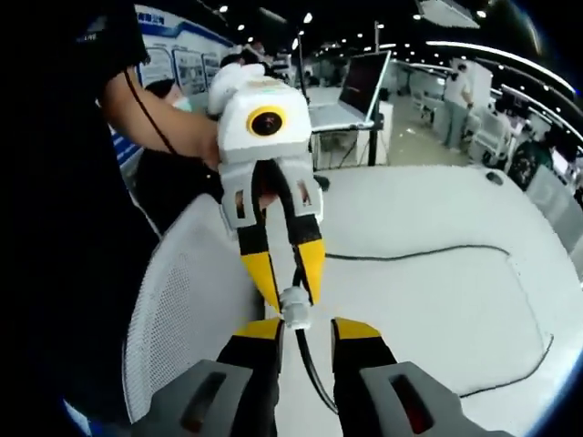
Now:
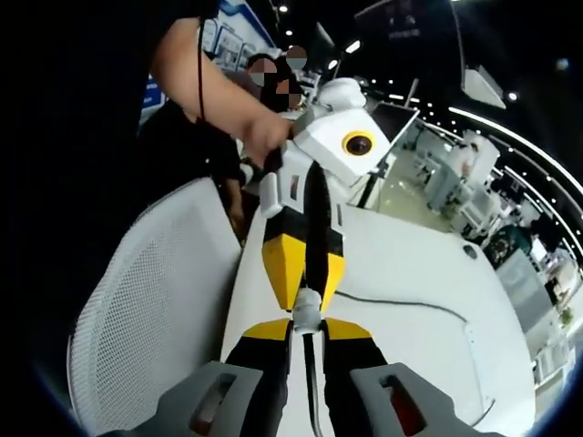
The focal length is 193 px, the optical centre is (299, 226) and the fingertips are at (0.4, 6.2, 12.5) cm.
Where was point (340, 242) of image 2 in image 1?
[312, 224]
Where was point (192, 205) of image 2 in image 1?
[198, 223]
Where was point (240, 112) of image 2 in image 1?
[189, 134]
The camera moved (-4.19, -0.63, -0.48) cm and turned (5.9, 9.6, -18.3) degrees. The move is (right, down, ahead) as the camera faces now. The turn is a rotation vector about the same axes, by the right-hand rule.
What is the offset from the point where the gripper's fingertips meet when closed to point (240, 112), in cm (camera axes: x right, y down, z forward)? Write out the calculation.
Match in image 1: (189, 134)
Lens distortion: too large to triangulate
Estimated depth ~ 20.0 cm
Right of the camera ~ -7.2 cm
Down from the camera ~ -14.0 cm
Offset = (right, down, depth) - fingertips = (-7.2, -14.0, 20.0) - (0.4, 6.2, 12.5) = (-7.6, -20.2, 7.5) cm
Between the fingers? no
